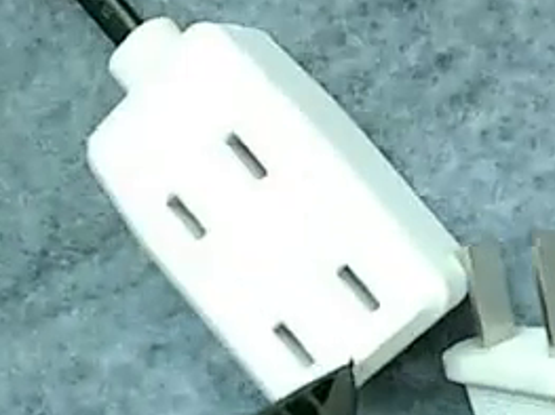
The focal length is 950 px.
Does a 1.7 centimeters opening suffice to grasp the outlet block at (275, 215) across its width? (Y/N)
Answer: N
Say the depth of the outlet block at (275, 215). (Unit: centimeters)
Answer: Around 12.5 centimeters
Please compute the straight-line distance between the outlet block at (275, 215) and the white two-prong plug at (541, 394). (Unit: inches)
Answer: Around 1.6 inches
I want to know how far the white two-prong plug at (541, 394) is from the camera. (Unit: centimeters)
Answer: Around 11.7 centimeters
